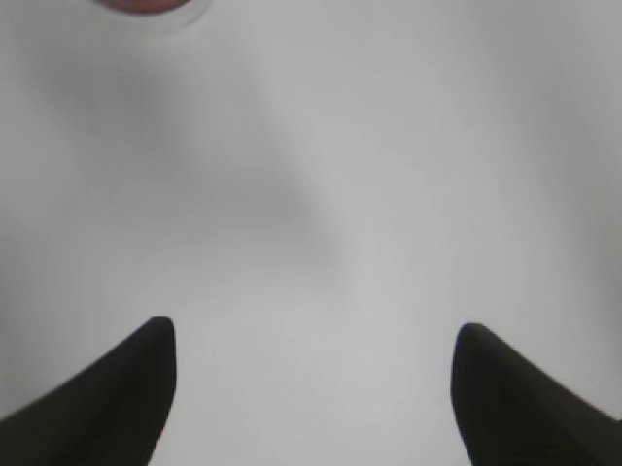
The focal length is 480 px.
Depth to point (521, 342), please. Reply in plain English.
Measured from the camera, point (521, 342) is 26.0 centimeters away.
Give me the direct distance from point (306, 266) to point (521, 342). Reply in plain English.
Point (521, 342) lies at a distance from point (306, 266) of about 12.4 centimeters.
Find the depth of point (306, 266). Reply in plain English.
From the lens, point (306, 266) is about 24.7 centimeters away.
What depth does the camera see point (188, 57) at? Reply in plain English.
Along the camera's viewing axis, point (188, 57) is 23.9 centimeters out.
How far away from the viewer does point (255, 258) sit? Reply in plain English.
Along the camera's viewing axis, point (255, 258) is 24.4 centimeters out.
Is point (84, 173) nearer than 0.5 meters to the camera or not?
Yes
